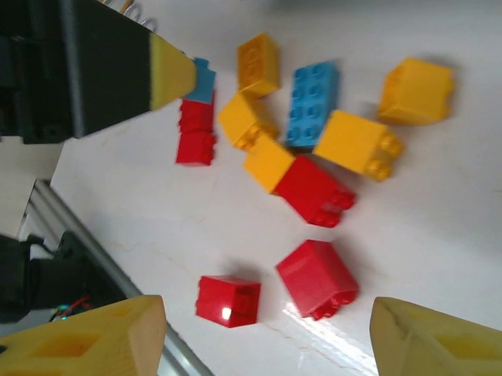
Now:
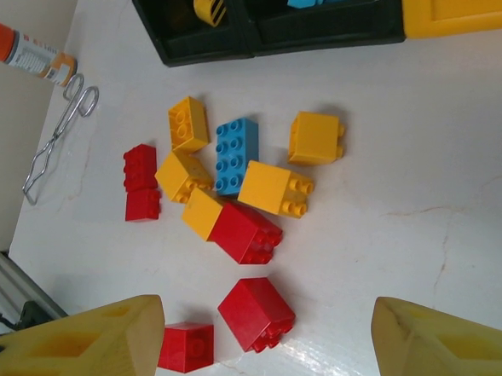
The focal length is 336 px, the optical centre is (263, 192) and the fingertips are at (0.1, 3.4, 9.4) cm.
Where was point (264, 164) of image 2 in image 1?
[353, 116]
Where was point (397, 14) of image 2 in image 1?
out of view
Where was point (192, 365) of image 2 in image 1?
[236, 321]
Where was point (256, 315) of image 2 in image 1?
[320, 282]
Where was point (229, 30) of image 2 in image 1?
out of view
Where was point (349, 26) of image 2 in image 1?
out of view
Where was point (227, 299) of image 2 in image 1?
[288, 259]
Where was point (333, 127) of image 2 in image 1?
[442, 82]
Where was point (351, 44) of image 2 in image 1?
out of view
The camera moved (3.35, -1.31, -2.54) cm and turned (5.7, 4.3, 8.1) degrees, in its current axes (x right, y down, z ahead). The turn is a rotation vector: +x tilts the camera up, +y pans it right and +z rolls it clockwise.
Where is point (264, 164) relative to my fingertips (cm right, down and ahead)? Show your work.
Match in image 1: (353, 116)
Lens distortion: small
Without the rotation = (353, 116) rotated by (-5.7, -4.3, -8.1) degrees = (316, 142)
Disparity in x = 316 − 264 = 52 px
Pixels from centre = 316 − 263 = 53 px
Depth = (focal length × move right − pixels from centre × move ahead) / disparity = (336 × 3.35 − 53 × (-2.54)) / 52 = (1125.6 − (-134.62)) / 52 = 1260.22 / 52 = 24.2 cm
Right of the camera = (x − centre x) × depth / focal length = (264 − 263) × 24.2 / 336 = 0.1 cm
Down from the camera = (y − centre y) × depth / focal length = (164 − 192) × 24.2 / 336 = -2.0 cm
From the fingertips = (right, down, depth) − fingertips = (0.1, -2.0, 24.2) − (0.1, 3.4, 9.4) = (0.0, -5.4, 14.8) cm
Between the fingers? no
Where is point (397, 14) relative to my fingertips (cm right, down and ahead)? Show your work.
Match in image 1: out of view, so can't triangulate
Estimated depth ≈ 19.1 cm
Right of the camera ≈ 7.7 cm
Down from the camera ≈ -10.3 cm
From the fingertips = (right, down, depth) − fingertips = (7.7, -10.3, 19.1) − (0.1, 3.4, 9.4) = (7.6, -13.7, 9.7) cm
Between the fingers? no
